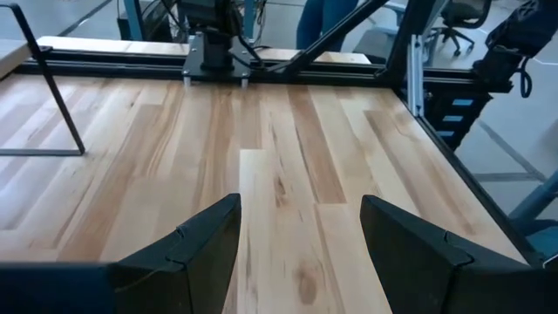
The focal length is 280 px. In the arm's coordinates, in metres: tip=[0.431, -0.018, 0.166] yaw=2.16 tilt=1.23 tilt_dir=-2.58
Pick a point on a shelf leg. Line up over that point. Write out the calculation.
Shelf leg: at (52, 87)
Spot straight below the gripper: below the image
Offset right in the image ≈ -0.254 m
Offset up in the image ≈ 0.210 m
Image right, in the arm's axes = (cos(yaw), sin(yaw)) = (cos(2.16), sin(2.16)) = (-0.556, 0.831)
Image up, in the arm's axes = (-sin(yaw), cos(yaw)) = (-0.831, -0.556)
Move = offset right × image right + offset up × image up = -0.254 × (-0.556, 0.831) + 0.210 × (-0.831, -0.556) = (-0.033, -0.328) m
Target = tip + move = (0.431, -0.018) + (-0.033, -0.328) = (0.398, -0.346) m
Distance to move = √((-0.033)² + (-0.328)²) = 0.330 m
Lined up before moving (within 0.02 m)? 0.330 ≥ 0.02, so no
